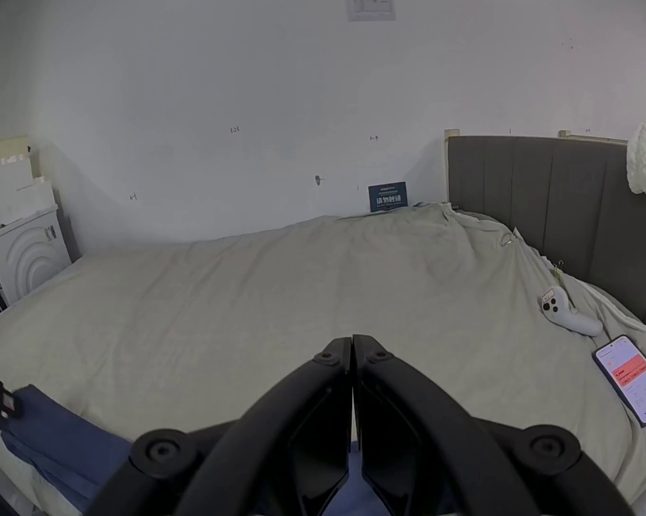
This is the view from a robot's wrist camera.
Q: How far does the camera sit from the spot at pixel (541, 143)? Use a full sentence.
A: Measured from the camera, the spot at pixel (541, 143) is 448 millimeters away.
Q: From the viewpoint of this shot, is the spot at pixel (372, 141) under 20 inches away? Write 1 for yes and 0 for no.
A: 0
